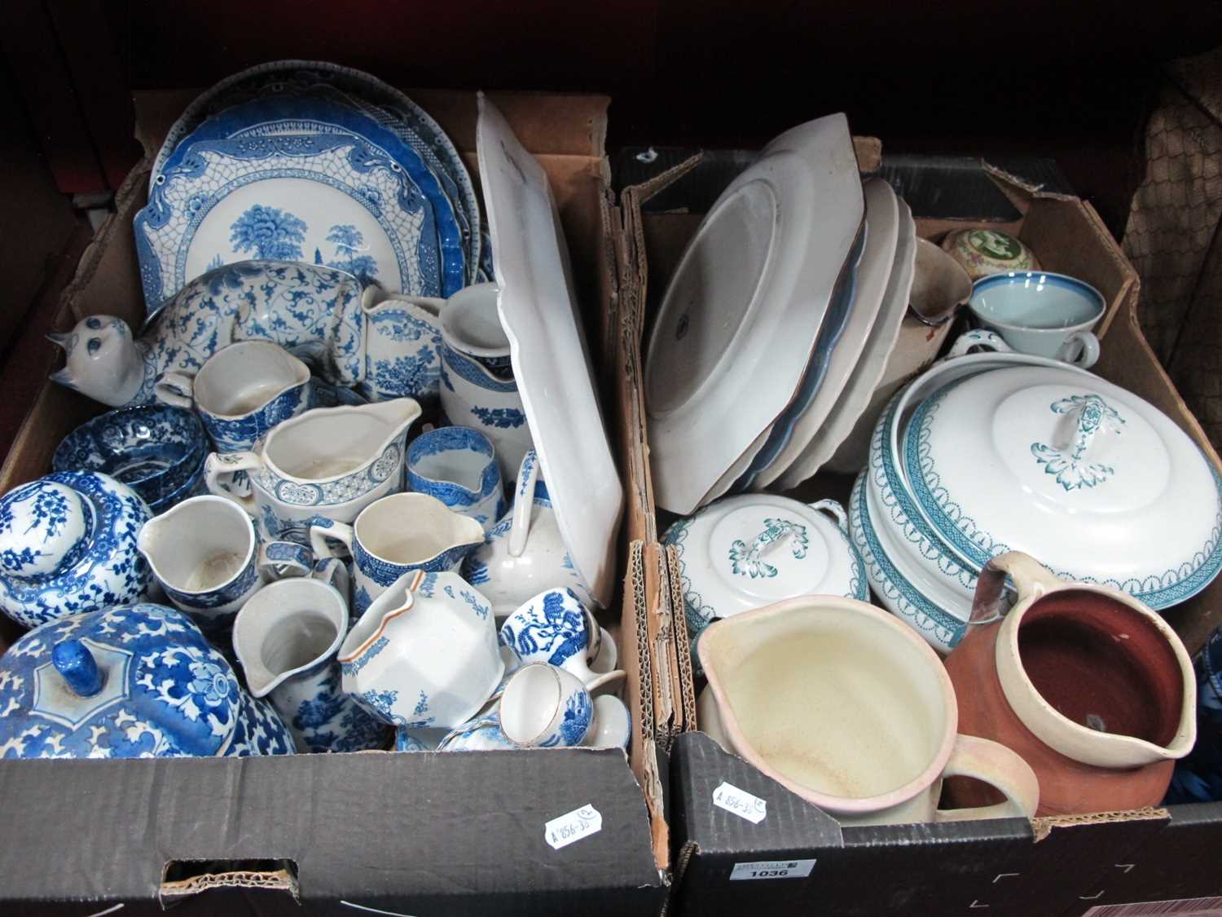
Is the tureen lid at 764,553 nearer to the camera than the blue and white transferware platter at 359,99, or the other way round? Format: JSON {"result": "tureen lid"}
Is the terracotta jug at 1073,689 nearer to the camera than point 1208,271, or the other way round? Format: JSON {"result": "terracotta jug at 1073,689"}
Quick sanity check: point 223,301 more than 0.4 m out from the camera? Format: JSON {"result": true}
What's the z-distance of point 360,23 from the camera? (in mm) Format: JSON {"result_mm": 1103}
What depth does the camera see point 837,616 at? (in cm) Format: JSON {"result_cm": 75.9}
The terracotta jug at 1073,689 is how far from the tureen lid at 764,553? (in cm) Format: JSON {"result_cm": 21.4}
